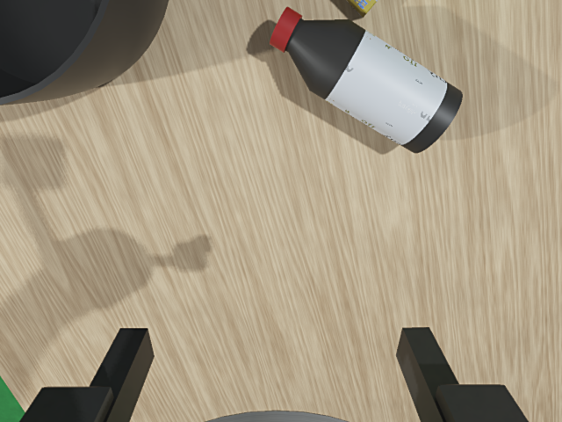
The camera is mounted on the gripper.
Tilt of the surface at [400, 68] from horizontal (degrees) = 35 deg
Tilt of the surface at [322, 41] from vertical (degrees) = 59 deg
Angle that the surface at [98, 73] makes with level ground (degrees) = 87 deg
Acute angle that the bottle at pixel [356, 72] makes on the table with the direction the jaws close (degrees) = 29 deg
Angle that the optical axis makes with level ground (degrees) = 69 deg
